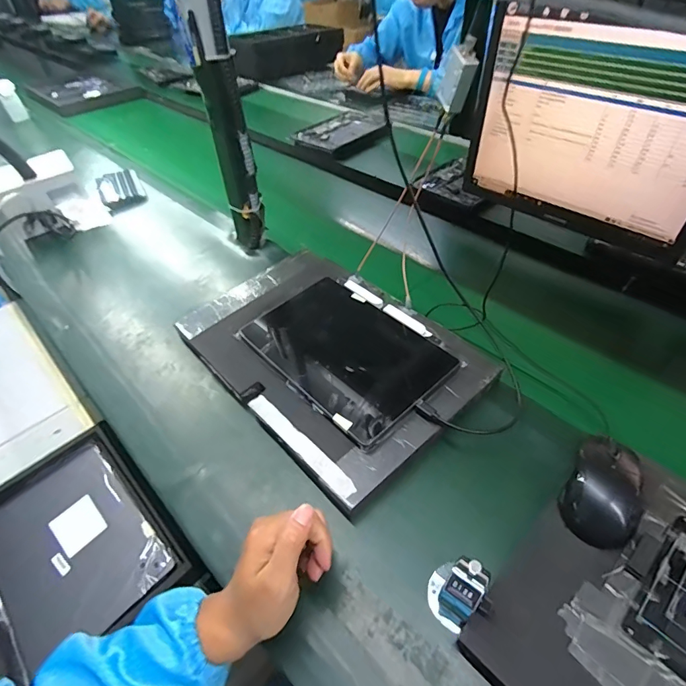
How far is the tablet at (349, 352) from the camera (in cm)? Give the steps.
Endpoints: (289, 298), (412, 408)
True size ≈ 21.8 cm
Size in pixels = √((412 - 289)² + (408 - 298)²) = 165 px
Focal length ≈ 430 px
Depth = focal length · true size / size in pixels = 430 · 21.8 / 165 = 56.8 cm
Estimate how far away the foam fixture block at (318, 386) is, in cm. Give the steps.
Endpoints: (261, 273), (425, 447)
True size ≈ 32.8 cm
Size in pixels = √((425 - 261)² + (447 - 273)²) = 239 px
Depth = focal length · true size / size in pixels = 430 · 32.8 / 239 = 59.0 cm
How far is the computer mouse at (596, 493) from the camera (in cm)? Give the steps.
Endpoints: (600, 436), (600, 549)
True size ≈ 10.9 cm
Size in pixels = 549 - 436 = 113 px
Depth = focal length · true size / size in pixels = 430 · 10.9 / 113 = 41.5 cm
